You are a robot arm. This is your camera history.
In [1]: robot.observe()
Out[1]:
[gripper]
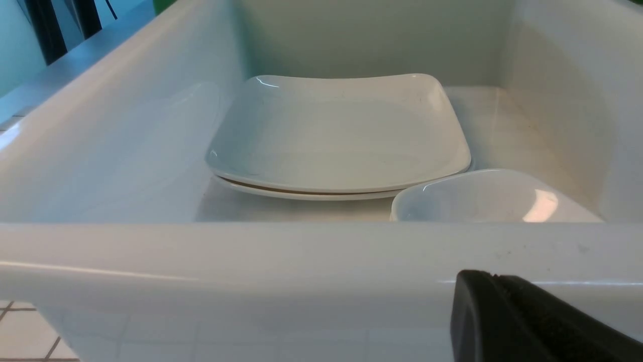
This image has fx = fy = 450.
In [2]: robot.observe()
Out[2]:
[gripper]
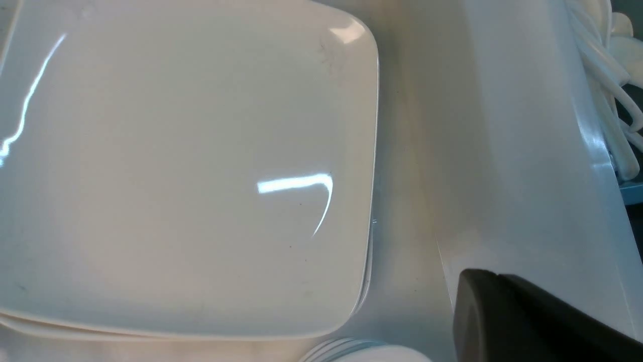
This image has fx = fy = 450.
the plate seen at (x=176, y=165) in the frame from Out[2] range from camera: 0.303 meters
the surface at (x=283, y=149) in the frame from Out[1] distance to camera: 0.452 meters
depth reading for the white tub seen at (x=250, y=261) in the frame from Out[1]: 0.127 meters
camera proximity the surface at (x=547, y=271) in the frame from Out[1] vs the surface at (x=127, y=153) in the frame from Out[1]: The surface at (x=547, y=271) in the frame from Out[1]
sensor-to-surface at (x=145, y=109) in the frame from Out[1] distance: 0.316 meters
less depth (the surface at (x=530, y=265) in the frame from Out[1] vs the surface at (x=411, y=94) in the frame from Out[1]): The surface at (x=530, y=265) in the frame from Out[1]
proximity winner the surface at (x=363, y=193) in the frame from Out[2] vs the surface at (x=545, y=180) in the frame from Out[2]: The surface at (x=545, y=180) in the frame from Out[2]
